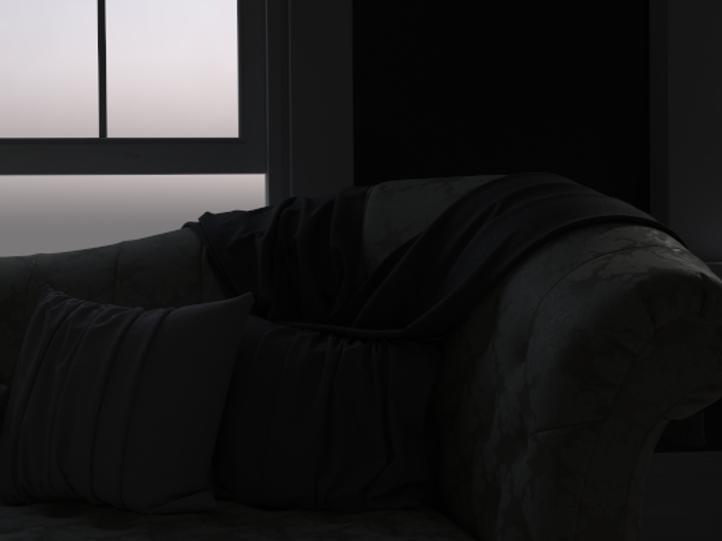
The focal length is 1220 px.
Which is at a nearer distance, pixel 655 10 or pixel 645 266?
pixel 645 266

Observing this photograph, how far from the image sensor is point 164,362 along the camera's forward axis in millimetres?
2475

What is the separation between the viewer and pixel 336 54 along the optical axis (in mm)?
3455

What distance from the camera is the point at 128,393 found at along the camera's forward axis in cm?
244

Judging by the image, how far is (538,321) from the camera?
2.18 meters

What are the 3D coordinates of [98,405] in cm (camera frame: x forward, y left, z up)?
(245, 53, -27)

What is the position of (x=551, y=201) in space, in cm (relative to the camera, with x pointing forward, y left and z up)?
(248, -38, 14)

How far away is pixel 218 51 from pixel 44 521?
1.63m

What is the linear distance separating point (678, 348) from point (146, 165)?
1.87 metres

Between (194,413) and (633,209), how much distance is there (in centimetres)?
96

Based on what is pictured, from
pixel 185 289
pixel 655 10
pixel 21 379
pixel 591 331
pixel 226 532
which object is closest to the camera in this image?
pixel 591 331

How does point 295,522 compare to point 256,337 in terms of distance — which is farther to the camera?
point 256,337

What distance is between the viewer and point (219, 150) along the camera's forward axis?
3485 millimetres

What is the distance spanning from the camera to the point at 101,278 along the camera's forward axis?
2.87 metres

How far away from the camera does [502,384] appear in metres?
2.29

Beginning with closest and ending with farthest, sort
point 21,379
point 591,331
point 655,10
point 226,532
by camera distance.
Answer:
point 591,331 < point 226,532 < point 21,379 < point 655,10

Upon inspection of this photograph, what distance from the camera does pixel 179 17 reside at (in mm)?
3480

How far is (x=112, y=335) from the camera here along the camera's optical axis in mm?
2533

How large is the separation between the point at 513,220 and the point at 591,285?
1.34 ft

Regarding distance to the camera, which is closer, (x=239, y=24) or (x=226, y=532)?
(x=226, y=532)

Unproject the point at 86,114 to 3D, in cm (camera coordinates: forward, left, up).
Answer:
(344, 78, 45)

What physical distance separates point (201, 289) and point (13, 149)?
0.89 metres

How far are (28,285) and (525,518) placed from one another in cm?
137
